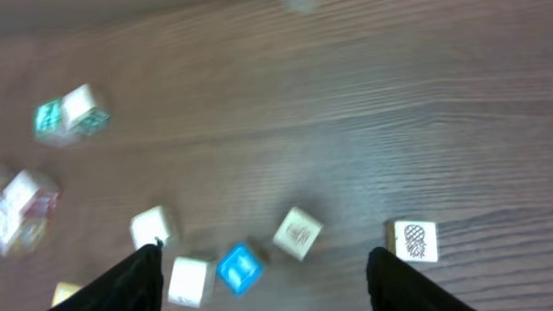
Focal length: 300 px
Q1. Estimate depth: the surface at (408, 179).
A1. Around 10.5 inches.

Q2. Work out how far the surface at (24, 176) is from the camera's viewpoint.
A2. Somewhere near 11.7 inches.

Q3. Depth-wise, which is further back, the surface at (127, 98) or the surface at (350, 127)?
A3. The surface at (127, 98) is the more distant one.

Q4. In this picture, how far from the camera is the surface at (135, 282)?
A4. 3.0 inches, roughly.

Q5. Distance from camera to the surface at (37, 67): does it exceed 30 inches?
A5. no

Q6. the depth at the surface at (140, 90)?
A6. Depth: 13.0 inches.

